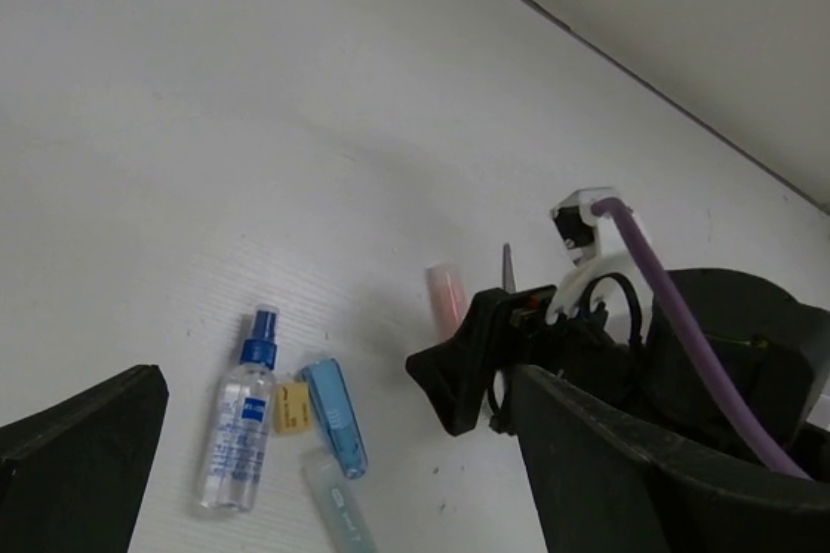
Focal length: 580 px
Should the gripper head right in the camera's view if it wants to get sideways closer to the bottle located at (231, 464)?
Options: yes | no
no
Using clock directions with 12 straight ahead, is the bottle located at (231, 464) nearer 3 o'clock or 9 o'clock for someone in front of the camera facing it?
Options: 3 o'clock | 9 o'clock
3 o'clock
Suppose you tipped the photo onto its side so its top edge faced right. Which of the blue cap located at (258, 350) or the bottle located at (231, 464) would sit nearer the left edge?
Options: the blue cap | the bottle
the bottle
